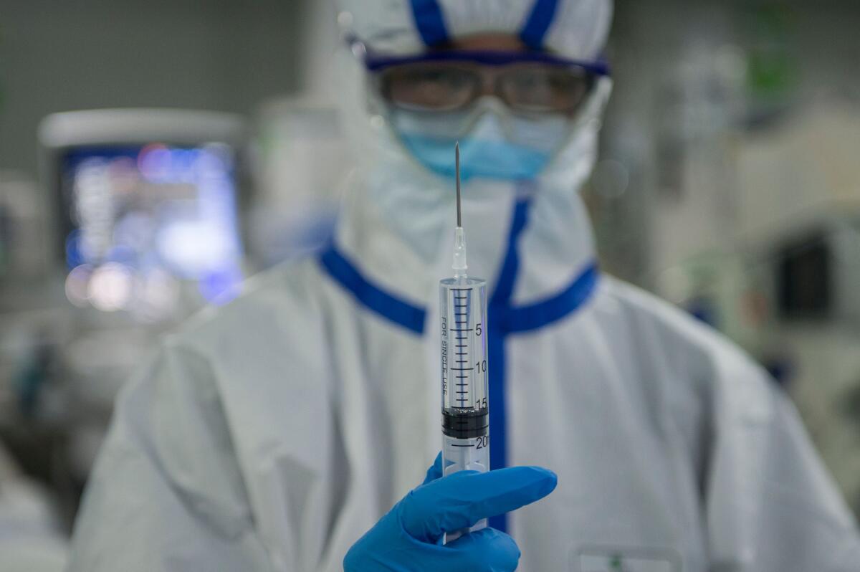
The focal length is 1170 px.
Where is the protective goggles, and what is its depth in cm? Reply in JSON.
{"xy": [484, 80], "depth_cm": 73.3}
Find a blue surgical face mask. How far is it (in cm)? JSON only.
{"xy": [481, 143], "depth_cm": 72.6}
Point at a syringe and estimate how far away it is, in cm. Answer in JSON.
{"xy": [463, 365], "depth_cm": 60.0}
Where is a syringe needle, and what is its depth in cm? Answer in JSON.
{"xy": [457, 181], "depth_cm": 58.5}
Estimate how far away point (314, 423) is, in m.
0.73
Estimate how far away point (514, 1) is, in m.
0.73
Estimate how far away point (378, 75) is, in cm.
75.4
